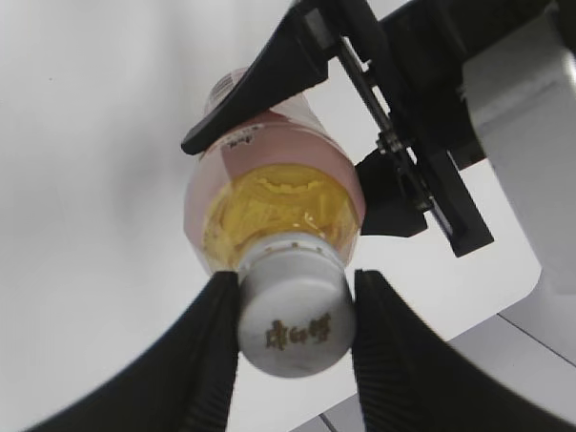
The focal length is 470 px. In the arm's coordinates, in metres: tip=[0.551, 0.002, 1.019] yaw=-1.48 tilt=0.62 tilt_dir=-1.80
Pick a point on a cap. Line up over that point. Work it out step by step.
Cap: pixel (297, 324)
Going straight down, the gripper lands at: (62, 63)
Gap right in the image ≈ -0.009 m (as if seen from straight overhead; perspective puts the point's pixel right of the landing spot)
Gap up in the image ≈ 0.011 m (as if seen from straight overhead; perspective puts the point's pixel below the landing spot)
Image right, in the arm's axes = (cos(yaw), sin(yaw)) = (cos(-1.48), sin(-1.48)) = (0.091, -0.996)
Image up, in the arm's axes = (-sin(yaw), cos(yaw)) = (0.996, 0.091)
Move = gap right * image right + gap up * image up = -0.009 * (0.091, -0.996) + 0.011 * (0.996, 0.091) = (0.010, 0.010) m
Goal = tip + move = (0.551, 0.002) + (0.010, 0.010) = (0.561, 0.012) m
Distance to move = sqrt(0.010^2 + 0.010^2) = 0.014 m
Lined up before moving (within 0.02 m)? 0.014 < 0.02, so yes
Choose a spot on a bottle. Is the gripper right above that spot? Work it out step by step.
Bottle: pixel (281, 191)
Going straight down, the gripper lands at: (62, 63)
Gap right in the image ≈ 0.012 m
Gap up in the image ≈ 0.019 m (as if seen from straight overhead; perspective puts the point's pixel below the landing spot)
Image right, in the arm's axes = (cos(yaw), sin(yaw)) = (cos(-1.48), sin(-1.48)) = (0.091, -0.996)
Image up, in the arm's axes = (-sin(yaw), cos(yaw)) = (0.996, 0.091)
Move = gap right * image right + gap up * image up = 0.012 * (0.091, -0.996) + 0.019 * (0.996, 0.091) = (0.020, -0.010) m
Goal = tip + move = (0.551, 0.002) + (0.020, -0.010) = (0.571, -0.008) m
Distance to move = sqrt(0.020^2 + (-0.010)^2) = 0.022 m
Lined up (within 0.02 m)? 0.022 >= 0.02, so no
